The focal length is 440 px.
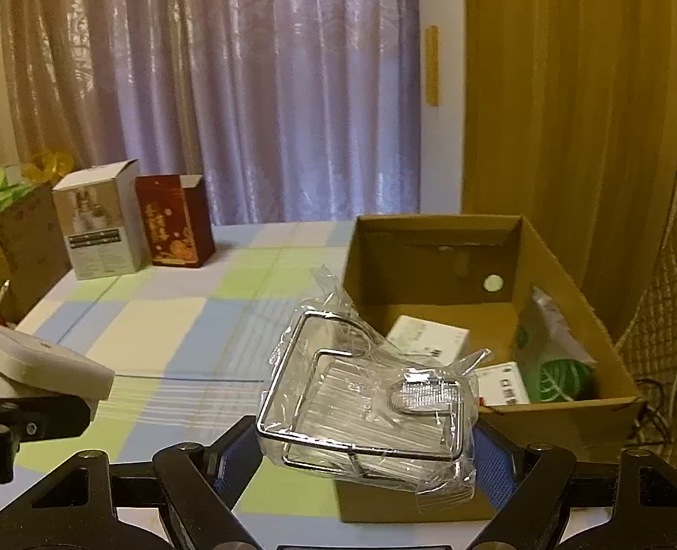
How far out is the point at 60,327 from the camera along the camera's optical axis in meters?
0.593

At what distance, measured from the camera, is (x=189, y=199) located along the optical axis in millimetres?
675

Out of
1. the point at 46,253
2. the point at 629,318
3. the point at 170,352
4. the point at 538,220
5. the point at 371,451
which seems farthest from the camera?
the point at 46,253

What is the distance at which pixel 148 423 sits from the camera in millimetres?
421

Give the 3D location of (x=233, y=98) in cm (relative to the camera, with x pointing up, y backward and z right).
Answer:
(65.8, -152.9, -39.2)

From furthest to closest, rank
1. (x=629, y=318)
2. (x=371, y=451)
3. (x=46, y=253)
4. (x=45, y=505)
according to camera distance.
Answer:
(x=46, y=253), (x=629, y=318), (x=371, y=451), (x=45, y=505)

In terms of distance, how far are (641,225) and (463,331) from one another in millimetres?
693

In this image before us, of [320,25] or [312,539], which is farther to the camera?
[320,25]

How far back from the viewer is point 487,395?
13.51 inches

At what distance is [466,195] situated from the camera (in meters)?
0.815

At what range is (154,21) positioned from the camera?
1349 millimetres

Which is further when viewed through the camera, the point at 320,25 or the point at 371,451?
the point at 320,25

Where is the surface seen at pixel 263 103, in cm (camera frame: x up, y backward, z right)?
(63.7, -155.2, -27.9)

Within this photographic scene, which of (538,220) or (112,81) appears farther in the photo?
(112,81)

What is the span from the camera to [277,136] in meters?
1.624

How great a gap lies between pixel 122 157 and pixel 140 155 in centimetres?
9.5

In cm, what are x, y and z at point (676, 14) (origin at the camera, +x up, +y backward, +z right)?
(54.6, -57.7, 64.9)

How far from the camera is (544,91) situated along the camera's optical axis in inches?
27.74

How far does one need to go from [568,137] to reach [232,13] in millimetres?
1230

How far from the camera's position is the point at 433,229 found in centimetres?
52.8

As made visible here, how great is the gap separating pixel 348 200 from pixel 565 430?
1513 mm

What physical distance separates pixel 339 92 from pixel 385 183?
15.15 inches

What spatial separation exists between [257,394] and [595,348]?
13.09 inches
